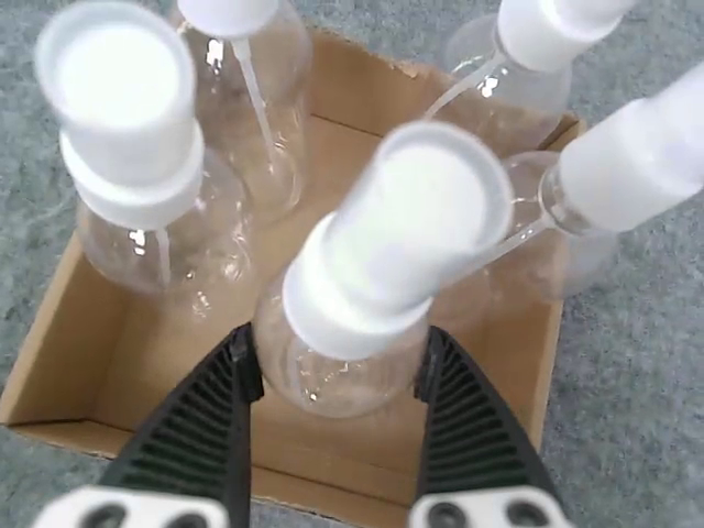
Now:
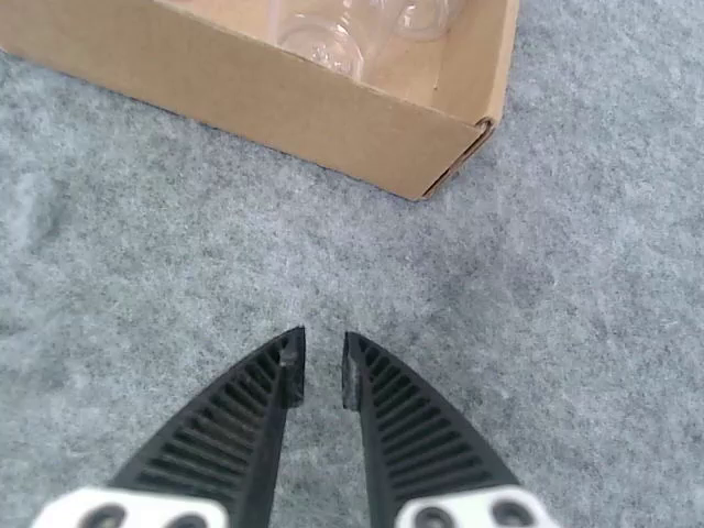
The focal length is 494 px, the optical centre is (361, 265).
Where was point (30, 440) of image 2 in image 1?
out of view
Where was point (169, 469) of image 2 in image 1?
on the gripper
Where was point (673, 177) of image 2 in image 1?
out of view
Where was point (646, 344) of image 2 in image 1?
out of view
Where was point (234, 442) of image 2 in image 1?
on the gripper
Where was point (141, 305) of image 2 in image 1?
out of view
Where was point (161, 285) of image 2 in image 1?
out of view
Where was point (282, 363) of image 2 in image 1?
on the gripper
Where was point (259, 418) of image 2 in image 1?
on the gripper
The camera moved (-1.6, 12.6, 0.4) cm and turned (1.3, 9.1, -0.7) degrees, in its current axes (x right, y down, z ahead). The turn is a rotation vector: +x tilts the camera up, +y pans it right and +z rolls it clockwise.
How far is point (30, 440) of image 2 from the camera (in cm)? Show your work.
Match in image 1: out of view, so can't triangulate
Depth by eye ~ 13.8 cm
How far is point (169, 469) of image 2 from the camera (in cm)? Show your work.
Match in image 1: it moves with the camera, so can't triangulate
Depth by eye ~ 8.3 cm
